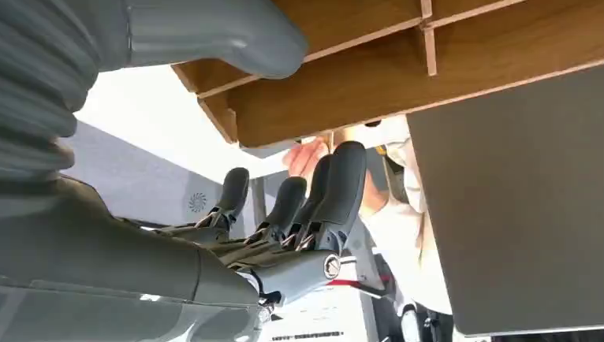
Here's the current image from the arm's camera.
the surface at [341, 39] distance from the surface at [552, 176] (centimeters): 18.7
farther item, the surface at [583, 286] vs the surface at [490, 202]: surface at [490, 202]
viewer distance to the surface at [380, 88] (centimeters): 15.2
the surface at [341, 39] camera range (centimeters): 13.3
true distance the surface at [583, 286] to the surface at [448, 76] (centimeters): 15.0
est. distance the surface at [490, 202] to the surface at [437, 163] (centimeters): 4.8
